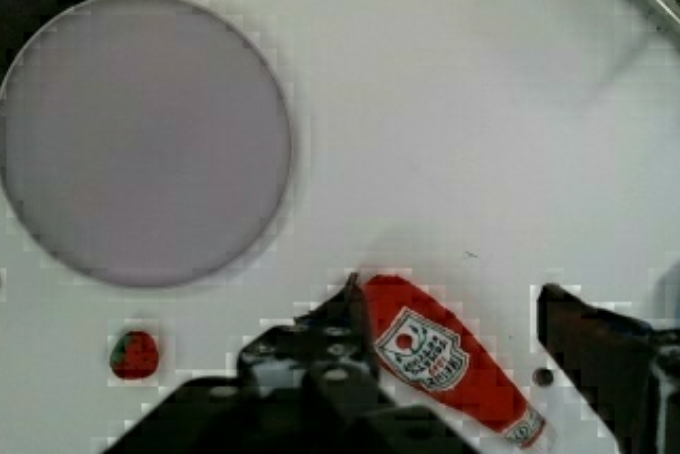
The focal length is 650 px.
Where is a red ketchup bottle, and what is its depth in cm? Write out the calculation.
Location: (429, 351)
Edges: (433, 396), (475, 341)
Size in the image = sqrt((475 - 433)**2 + (396 - 341)**2) = 69 px
True size ~ 5.6 cm
Distance = focal length * true size / size in the image = 650 * 5.6 / 69 = 52.8 cm
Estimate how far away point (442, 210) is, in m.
0.545
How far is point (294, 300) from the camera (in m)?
0.547
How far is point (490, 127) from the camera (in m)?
0.549
